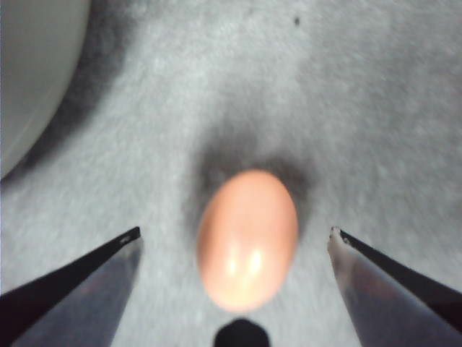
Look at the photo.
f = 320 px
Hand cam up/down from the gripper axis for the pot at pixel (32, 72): up
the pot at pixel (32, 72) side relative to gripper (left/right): left
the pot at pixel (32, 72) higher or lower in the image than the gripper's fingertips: higher
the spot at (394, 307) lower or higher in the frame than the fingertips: lower
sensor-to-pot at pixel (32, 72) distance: 5 inches
